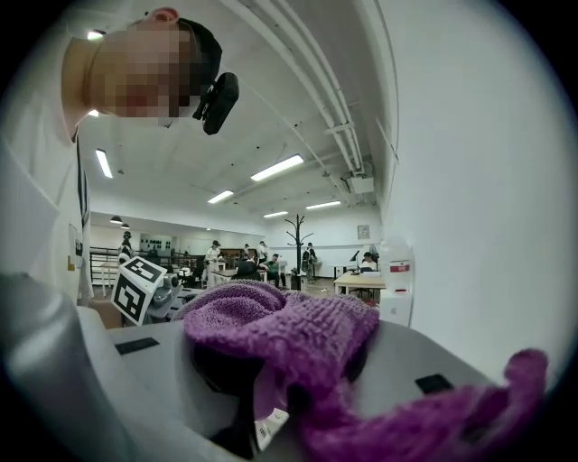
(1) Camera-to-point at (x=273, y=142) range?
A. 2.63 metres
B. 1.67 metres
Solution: A
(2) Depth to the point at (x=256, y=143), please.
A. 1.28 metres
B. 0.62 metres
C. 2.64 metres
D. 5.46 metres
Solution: C
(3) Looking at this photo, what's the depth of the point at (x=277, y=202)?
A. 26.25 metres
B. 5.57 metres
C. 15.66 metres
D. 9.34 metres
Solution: B
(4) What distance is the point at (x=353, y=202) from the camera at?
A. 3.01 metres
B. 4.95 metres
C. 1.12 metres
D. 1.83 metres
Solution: B
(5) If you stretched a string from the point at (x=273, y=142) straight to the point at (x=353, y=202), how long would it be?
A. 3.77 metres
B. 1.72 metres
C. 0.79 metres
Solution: A
